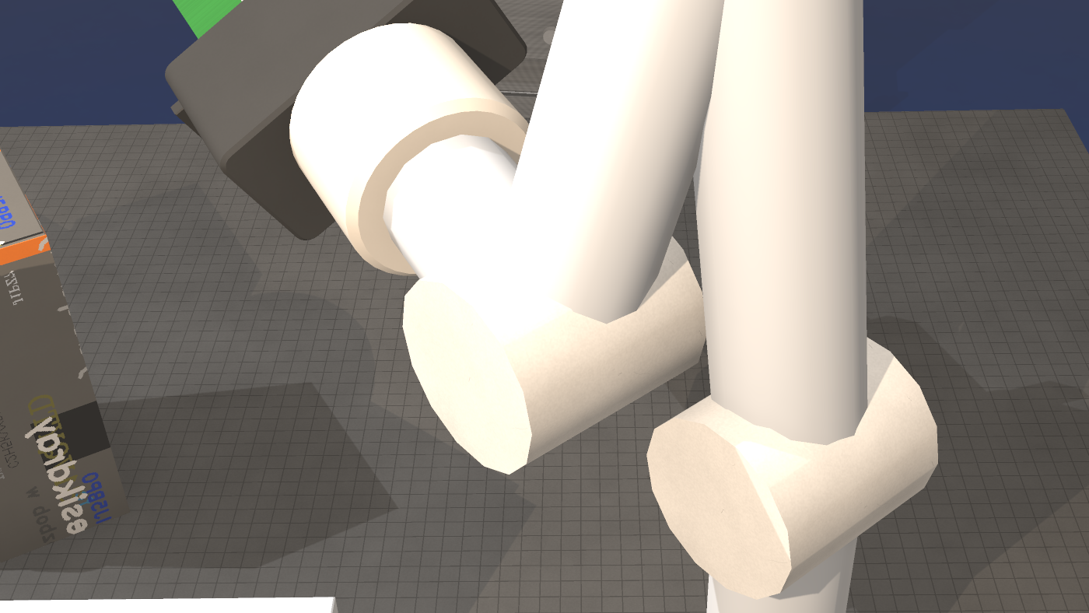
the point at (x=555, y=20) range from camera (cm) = 209.5
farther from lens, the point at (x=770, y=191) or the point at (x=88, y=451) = point at (x=88, y=451)
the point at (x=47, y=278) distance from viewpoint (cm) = 56.0
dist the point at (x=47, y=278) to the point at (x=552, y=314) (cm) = 27.4
